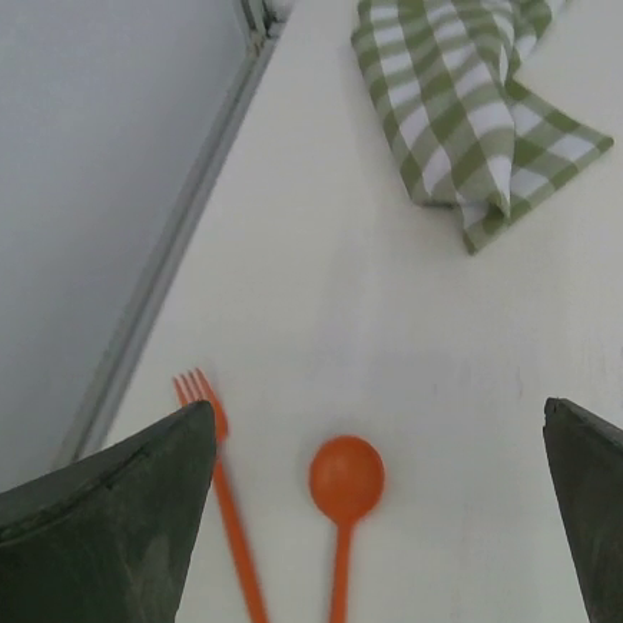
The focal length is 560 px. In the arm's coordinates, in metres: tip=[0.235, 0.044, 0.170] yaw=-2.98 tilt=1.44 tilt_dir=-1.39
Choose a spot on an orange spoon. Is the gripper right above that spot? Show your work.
Orange spoon: pixel (345, 471)
Spot straight below the gripper: (429, 544)
Gap right in the image ≈ -0.043 m
Gap up in the image ≈ 0.037 m
Image right, in the arm's axes = (cos(yaw), sin(yaw)) = (cos(-2.98), sin(-2.98)) = (-0.987, -0.161)
Image up, in the arm's axes = (-sin(yaw), cos(yaw)) = (0.161, -0.987)
Move = gap right × image right + gap up × image up = -0.043 × (-0.987, -0.161) + 0.037 × (0.161, -0.987) = (0.048, -0.030) m
New position = tip + move = (0.235, 0.044) + (0.048, -0.030) = (0.283, 0.014) m
Length of the move = √(0.048² + (-0.030)²) = 0.057 m
Lined up (within 0.02 m)? 0.057 ≥ 0.02, so no
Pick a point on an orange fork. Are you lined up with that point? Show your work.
Orange fork: pixel (192, 387)
Spot straight below the gripper: (429, 544)
Gap right in the image ≈ -0.143 m
Gap up in the image ≈ 0.098 m
Image right, in the arm's axes = (cos(yaw), sin(yaw)) = (cos(-2.98), sin(-2.98)) = (-0.987, -0.161)
Image up, in the arm's axes = (-sin(yaw), cos(yaw)) = (0.161, -0.987)
Move = gap right × image right + gap up × image up = -0.143 × (-0.987, -0.161) + 0.098 × (0.161, -0.987) = (0.157, -0.074) m
New position = tip + move = (0.235, 0.044) + (0.157, -0.074) = (0.392, -0.030) m
Length of the move = √(0.157² + (-0.074)²) = 0.174 m
Lined up (within 0.02 m)? 0.174 ≥ 0.02, so no
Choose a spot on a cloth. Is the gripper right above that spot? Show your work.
Cloth: pixel (479, 146)
Spot straight below the gripper: (429, 544)
Gap right in the image ≈ 0.044 m
Gap up in the image ≈ 0.205 m
Image right, in the arm's axes = (cos(yaw), sin(yaw)) = (cos(-2.98), sin(-2.98)) = (-0.987, -0.161)
Image up, in the arm's axes = (-sin(yaw), cos(yaw)) = (0.161, -0.987)
Move = gap right × image right + gap up × image up = 0.044 × (-0.987, -0.161) + 0.205 × (0.161, -0.987) = (-0.010, -0.209) m
New position = tip + move = (0.235, 0.044) + (-0.010, -0.209) = (0.225, -0.165) m
Length of the move = √((-0.010)² + (-0.209)²) = 0.209 m
Lined up (within 0.02 m)? 0.209 ≥ 0.02, so no
